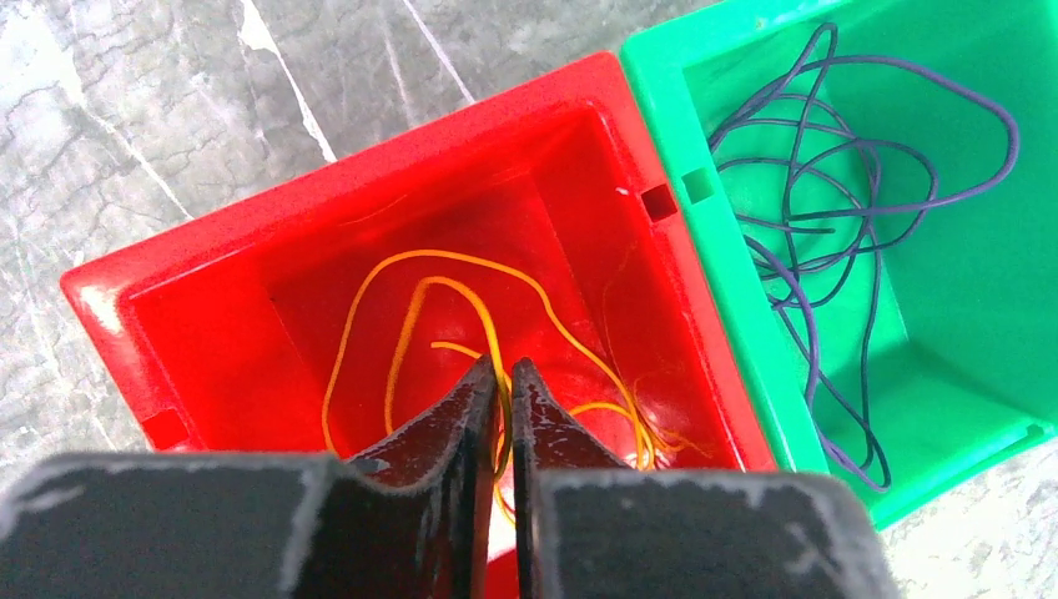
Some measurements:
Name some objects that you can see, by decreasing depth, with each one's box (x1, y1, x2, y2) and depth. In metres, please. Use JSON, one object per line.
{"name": "green plastic bin", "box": [621, 0, 1058, 528], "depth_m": 0.202}
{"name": "purple cable", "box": [709, 24, 1021, 492], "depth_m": 0.200}
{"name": "red plastic bin", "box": [61, 54, 775, 469], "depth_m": 0.132}

